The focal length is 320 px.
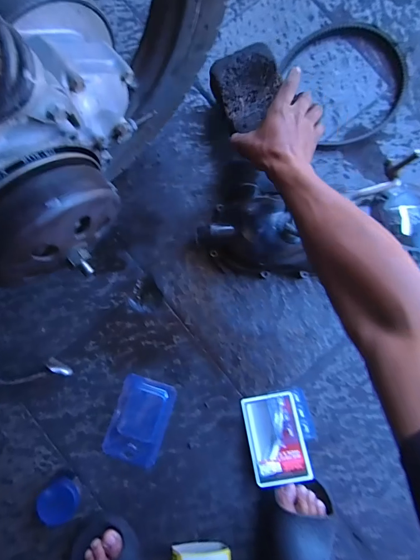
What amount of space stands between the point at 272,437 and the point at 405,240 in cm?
38.6

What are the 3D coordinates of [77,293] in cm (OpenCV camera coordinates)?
(-23.3, 2.2, 54.8)

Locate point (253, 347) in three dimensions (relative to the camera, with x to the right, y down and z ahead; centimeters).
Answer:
(7.4, 11.7, 57.5)

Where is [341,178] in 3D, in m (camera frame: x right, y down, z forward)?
(0.236, -0.186, 0.601)

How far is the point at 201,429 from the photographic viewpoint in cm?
55.3

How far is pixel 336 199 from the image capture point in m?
0.382

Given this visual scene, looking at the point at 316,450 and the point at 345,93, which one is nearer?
the point at 316,450

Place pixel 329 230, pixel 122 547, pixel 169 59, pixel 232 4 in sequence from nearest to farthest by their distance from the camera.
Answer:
1. pixel 329 230
2. pixel 169 59
3. pixel 122 547
4. pixel 232 4

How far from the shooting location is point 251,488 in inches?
21.74

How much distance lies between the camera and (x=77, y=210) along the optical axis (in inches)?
9.44

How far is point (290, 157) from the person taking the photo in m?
0.417

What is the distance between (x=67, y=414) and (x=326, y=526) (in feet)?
1.499

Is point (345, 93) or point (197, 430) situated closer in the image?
point (197, 430)

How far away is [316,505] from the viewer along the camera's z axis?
1.780 feet

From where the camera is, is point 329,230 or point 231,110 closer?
point 329,230

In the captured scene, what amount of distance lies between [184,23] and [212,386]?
0.523m

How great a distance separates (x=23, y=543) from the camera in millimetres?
507

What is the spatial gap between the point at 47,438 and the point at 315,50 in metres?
0.858

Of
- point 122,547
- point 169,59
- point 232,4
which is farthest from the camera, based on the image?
point 232,4

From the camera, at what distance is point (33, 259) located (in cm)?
24.4

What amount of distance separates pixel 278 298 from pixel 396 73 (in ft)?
1.601

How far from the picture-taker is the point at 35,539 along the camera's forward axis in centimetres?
50.1

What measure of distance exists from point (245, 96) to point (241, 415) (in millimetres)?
539
